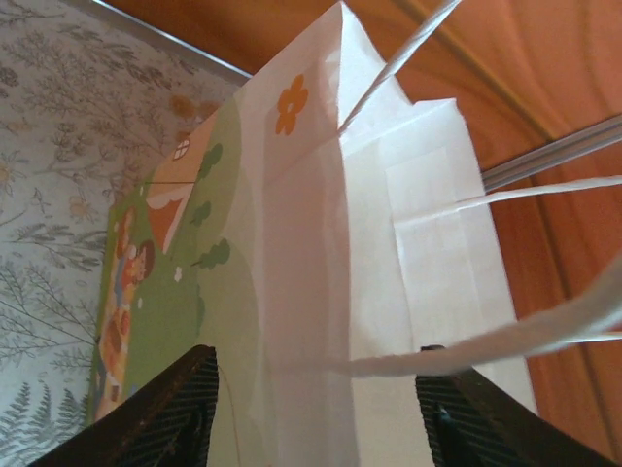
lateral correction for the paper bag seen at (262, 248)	Left
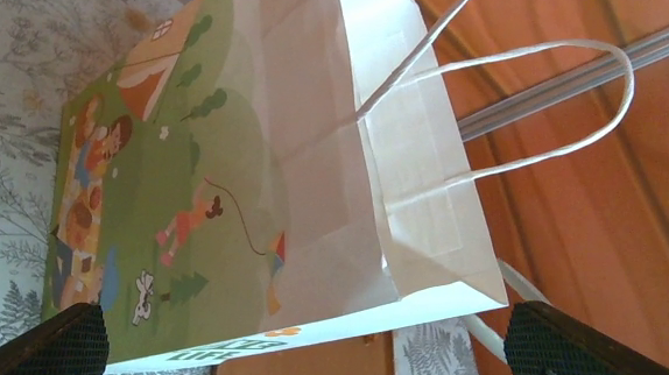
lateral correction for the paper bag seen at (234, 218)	Left
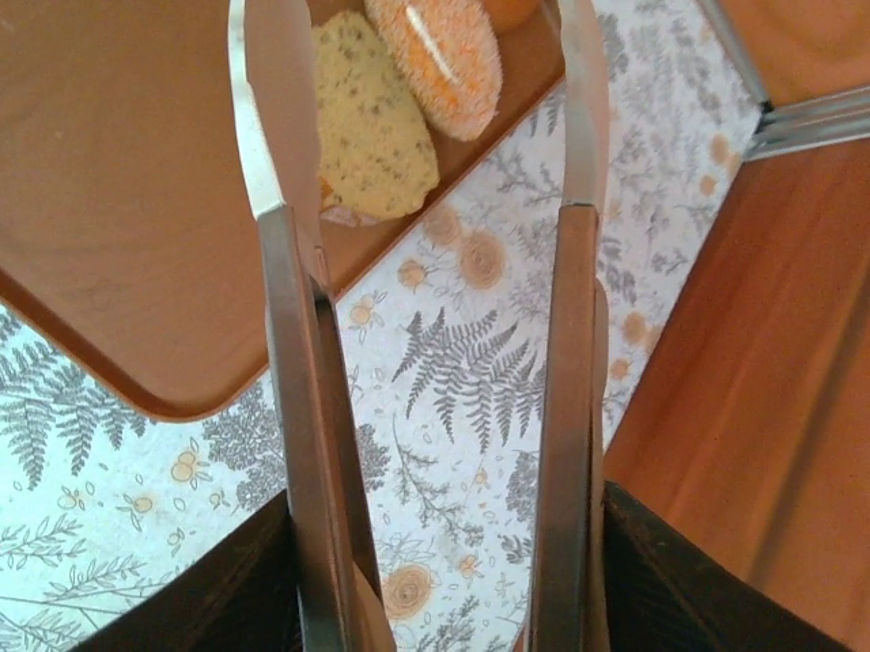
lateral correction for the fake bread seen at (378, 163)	Left
